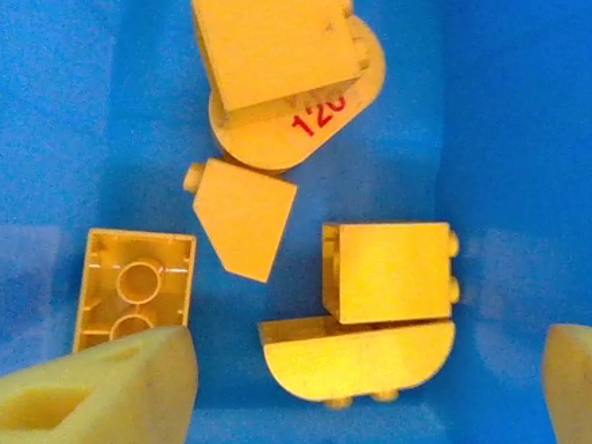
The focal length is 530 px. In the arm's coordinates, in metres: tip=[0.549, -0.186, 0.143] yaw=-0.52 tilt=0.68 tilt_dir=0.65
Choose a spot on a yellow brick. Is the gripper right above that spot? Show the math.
Yellow brick: pixel (242, 205)
Where the gripper would land: (280, 295)
Offset right in the picture: about -0.017 m
Offset up in the picture: about 0.030 m
Picture right, in the arm's axes = (cos(yaw), sin(yaw)) = (cos(-0.52), sin(-0.52)) = (0.868, -0.497)
Picture up, in the arm's axes = (-sin(yaw), cos(yaw)) = (0.497, 0.868)
Move = offset right * picture right + offset up * picture up = -0.017 * (0.868, -0.497) + 0.030 * (0.497, 0.868) = (0.000, 0.034) m
Target = tip + move = (0.549, -0.186) + (0.000, 0.034) = (0.549, -0.152) m
Length of the move = sqrt(0.000^2 + 0.034^2) = 0.034 m
Lined up (within 0.02 m)? 0.034 >= 0.02, so no
